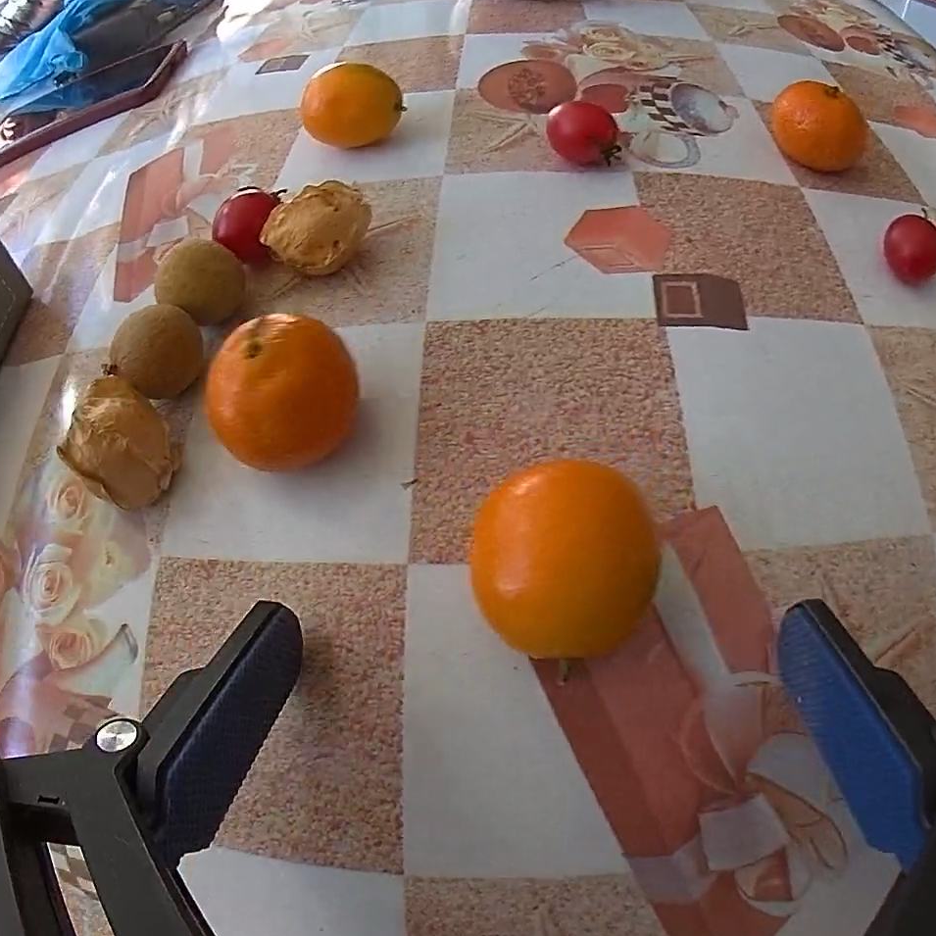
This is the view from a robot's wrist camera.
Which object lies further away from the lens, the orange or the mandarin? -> The mandarin
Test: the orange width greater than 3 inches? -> Nope
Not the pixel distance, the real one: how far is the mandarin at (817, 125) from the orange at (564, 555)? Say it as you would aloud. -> Seven inches
